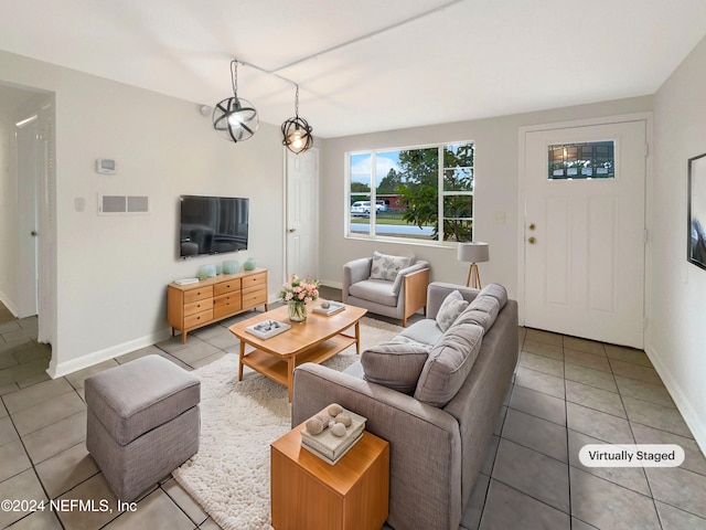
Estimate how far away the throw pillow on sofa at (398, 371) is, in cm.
168.4
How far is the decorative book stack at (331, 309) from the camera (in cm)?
342.2
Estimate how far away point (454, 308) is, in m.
2.879
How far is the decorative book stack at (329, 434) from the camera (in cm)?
144.8
